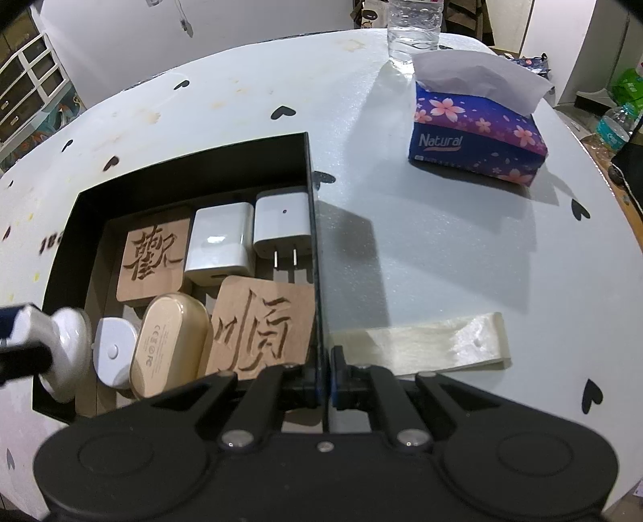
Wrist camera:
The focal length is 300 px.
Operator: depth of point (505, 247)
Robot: 0.204 m
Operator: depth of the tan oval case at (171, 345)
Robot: 0.151 m
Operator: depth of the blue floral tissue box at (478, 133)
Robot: 0.188 m
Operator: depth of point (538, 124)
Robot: 0.265 m
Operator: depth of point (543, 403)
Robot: 0.155 m
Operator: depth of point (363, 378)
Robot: 0.100 m
